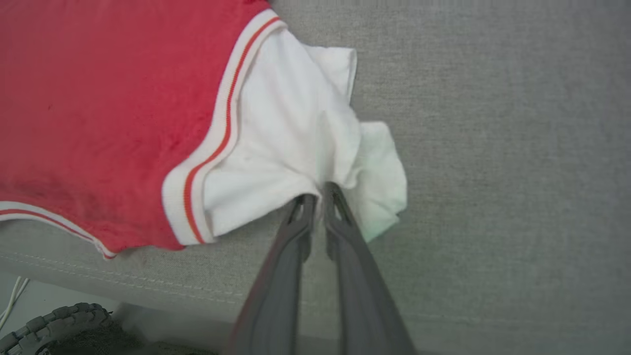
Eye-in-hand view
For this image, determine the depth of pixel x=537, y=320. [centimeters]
11.6 centimeters
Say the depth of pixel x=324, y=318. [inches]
5.2 inches
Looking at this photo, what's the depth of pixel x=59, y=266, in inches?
6.5 inches
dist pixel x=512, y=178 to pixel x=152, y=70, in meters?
0.230 meters
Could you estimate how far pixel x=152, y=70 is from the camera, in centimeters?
16.0 centimeters
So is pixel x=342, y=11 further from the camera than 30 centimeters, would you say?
No
